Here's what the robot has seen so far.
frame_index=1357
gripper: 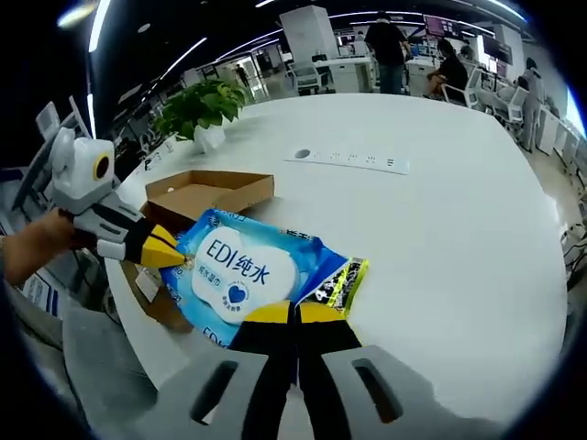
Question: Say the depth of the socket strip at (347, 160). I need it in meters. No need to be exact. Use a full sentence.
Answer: The distance between the lens and the socket strip at (347, 160) is 0.40 m.

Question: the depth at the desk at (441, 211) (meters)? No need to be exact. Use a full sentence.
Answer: The range from the camera to the desk at (441, 211) is 0.25 m.

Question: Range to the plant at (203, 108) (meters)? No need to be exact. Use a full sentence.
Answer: The distance between the lens and the plant at (203, 108) is 0.55 m.

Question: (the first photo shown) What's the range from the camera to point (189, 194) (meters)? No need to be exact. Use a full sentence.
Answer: The scene depth at point (189, 194) is 0.40 m.

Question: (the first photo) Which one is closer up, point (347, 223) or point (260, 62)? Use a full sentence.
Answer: In the depth comparison of point (347, 223) and point (260, 62), the closer one is point (347, 223).

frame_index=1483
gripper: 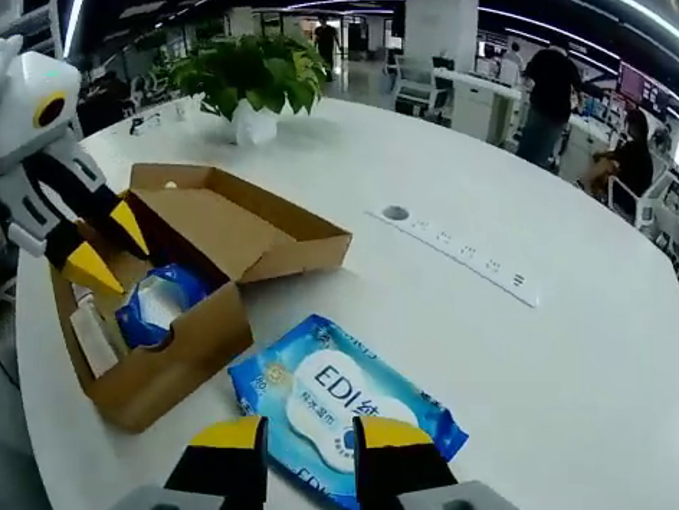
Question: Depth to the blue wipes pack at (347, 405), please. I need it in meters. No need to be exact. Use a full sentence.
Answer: In this image, the depth of the blue wipes pack at (347, 405) is roughly 0.21 m.

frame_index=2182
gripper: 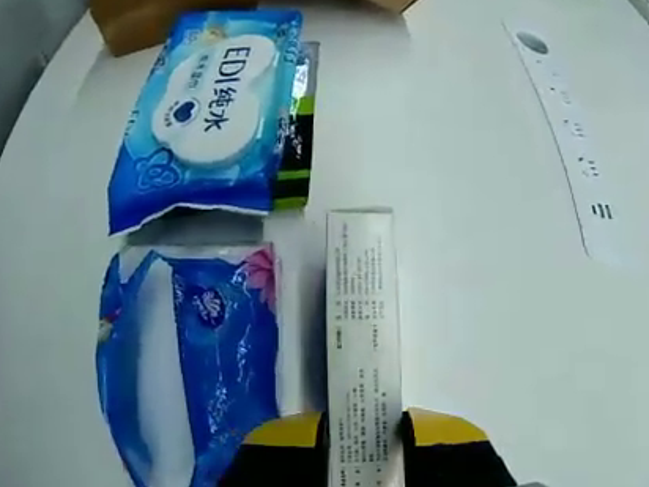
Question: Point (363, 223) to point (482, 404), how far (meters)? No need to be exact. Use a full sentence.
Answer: The straight-line distance between point (363, 223) and point (482, 404) is 0.13 m.

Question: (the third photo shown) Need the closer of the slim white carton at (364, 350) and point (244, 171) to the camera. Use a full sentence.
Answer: When the slim white carton at (364, 350) and point (244, 171) are compared by distance to the camera, the closer is the slim white carton at (364, 350).

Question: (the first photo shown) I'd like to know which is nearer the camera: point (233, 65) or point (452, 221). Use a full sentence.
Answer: Comparing point (233, 65) and point (452, 221), the smaller distance from the camera belongs to point (452, 221).

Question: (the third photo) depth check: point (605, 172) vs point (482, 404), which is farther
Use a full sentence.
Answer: Given point (605, 172) and point (482, 404), the farther one from the lens is point (605, 172).

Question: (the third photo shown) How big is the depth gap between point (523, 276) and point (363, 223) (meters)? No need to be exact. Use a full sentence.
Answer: The additional distance from the camera to point (523, 276), beyond point (363, 223), is 0.06 m.

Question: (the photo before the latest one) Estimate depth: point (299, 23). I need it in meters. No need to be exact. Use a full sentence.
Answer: The camera's distance to point (299, 23) comes out to 4.83 m.

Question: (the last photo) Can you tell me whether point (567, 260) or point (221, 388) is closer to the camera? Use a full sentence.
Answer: Looking at point (567, 260) and point (221, 388), what sits nearer the lens is point (221, 388).

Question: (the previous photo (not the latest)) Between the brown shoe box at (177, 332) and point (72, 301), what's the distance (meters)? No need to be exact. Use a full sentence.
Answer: A string stretched from the brown shoe box at (177, 332) to point (72, 301) would measure 0.21 m.

